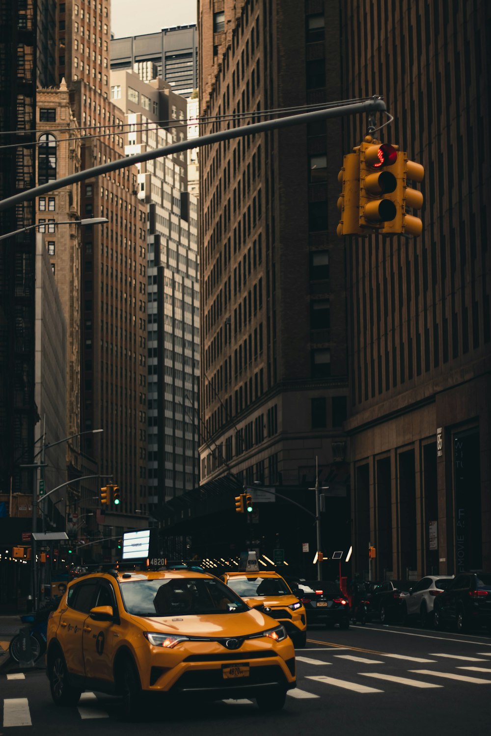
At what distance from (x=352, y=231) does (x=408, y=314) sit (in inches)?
1891

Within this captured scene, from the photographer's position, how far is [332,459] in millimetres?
73688

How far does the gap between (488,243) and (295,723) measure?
3915cm

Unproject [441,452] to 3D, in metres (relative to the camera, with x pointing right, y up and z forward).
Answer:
(9.16, -3.96, 53.28)

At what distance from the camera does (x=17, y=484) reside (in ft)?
255

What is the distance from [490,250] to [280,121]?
35619mm

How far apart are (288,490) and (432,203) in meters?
22.1

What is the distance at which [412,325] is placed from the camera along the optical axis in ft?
196

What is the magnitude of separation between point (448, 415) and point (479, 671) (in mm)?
34649

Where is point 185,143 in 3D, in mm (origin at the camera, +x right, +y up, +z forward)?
(-752, 2809, 14266)

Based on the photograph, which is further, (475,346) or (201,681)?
(475,346)

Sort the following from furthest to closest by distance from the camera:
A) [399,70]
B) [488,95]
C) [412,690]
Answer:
[399,70] > [488,95] > [412,690]

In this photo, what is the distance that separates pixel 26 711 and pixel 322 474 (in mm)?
61254

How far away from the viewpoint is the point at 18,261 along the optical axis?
78562 mm

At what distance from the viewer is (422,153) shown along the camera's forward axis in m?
58.6

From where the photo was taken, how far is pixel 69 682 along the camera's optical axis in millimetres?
14000

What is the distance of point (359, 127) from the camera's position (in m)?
71.1

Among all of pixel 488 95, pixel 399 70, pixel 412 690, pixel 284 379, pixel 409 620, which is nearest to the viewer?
pixel 412 690

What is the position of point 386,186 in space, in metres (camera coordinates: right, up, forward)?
(1.61, 2.08, 13.07)

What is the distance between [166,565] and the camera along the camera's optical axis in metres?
16.3

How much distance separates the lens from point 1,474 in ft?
231

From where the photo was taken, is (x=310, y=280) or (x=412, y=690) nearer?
(x=412, y=690)

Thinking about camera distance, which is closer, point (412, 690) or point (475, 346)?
point (412, 690)
